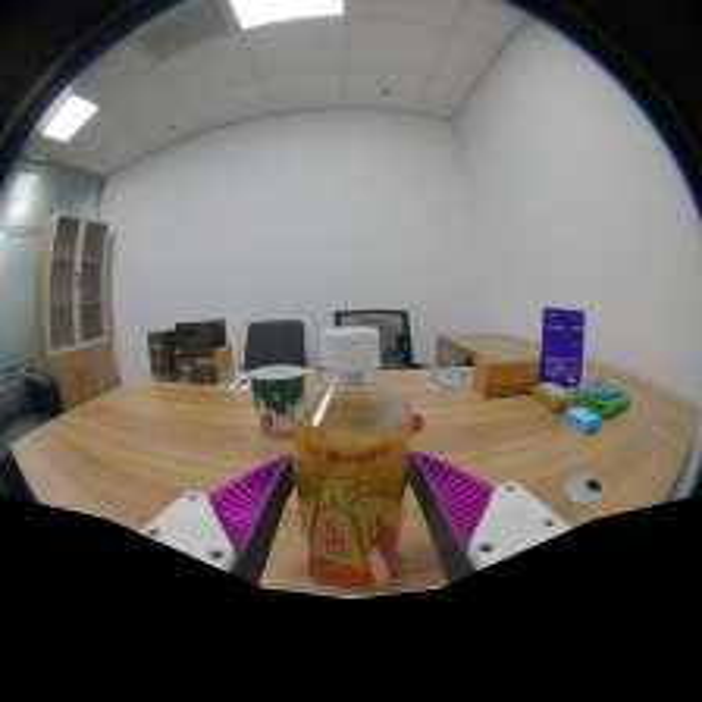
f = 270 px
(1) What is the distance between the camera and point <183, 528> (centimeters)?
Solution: 6.2 centimeters
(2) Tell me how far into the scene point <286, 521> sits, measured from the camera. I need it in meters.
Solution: 0.211 meters
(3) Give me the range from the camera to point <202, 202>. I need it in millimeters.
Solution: 1636 millimeters
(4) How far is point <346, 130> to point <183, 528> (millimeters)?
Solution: 2315 millimeters
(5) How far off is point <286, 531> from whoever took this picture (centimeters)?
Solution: 19.9 centimeters
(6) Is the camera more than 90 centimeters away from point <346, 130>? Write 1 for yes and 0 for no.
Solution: 1
